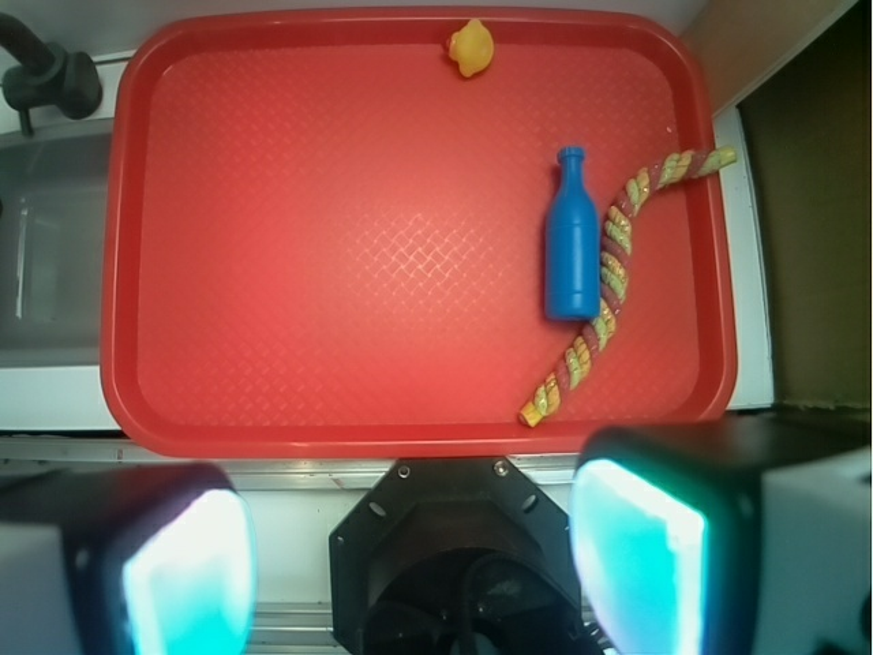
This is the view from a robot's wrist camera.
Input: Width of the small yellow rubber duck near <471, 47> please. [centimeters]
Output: About 3.1 centimeters, judging by the image.
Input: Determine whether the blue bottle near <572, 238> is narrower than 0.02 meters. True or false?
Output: false
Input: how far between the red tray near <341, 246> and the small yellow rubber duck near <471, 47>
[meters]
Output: That's roughly 0.159 meters.
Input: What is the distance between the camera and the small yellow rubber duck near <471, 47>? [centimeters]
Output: Its depth is about 29.0 centimeters.
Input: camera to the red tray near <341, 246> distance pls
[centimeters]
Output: Estimated at 29.2 centimeters.
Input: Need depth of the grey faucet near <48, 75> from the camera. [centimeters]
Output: Roughly 26.9 centimeters from the viewpoint.
